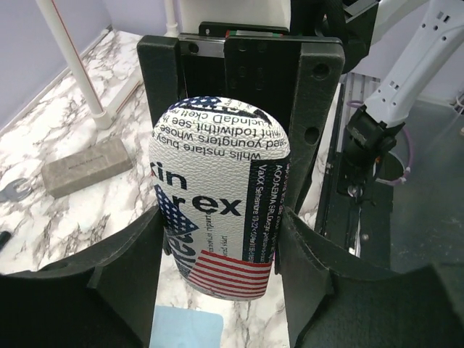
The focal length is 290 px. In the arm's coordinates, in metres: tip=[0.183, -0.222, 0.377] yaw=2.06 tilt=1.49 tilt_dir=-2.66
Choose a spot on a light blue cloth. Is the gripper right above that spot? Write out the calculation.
Light blue cloth: pixel (179, 328)
Where the gripper would land: (221, 213)
Offset right in the image ≈ -0.071 m
Offset up in the image ≈ -0.008 m
Image right, in the arm's axes = (cos(yaw), sin(yaw)) = (cos(2.06), sin(2.06)) = (-0.470, 0.883)
Image up, in the arm's axes = (-sin(yaw), cos(yaw)) = (-0.883, -0.470)
Move = offset right * image right + offset up * image up = -0.071 * (-0.470, 0.883) + (-0.008) * (-0.883, -0.470) = (0.040, -0.059) m
New position = tip + move = (0.183, -0.222) + (0.040, -0.059) = (0.223, -0.281) m
Distance to move = sqrt(0.040^2 + (-0.059)^2) = 0.071 m
Lined up (within 0.02 m)? 0.071 >= 0.02, so no
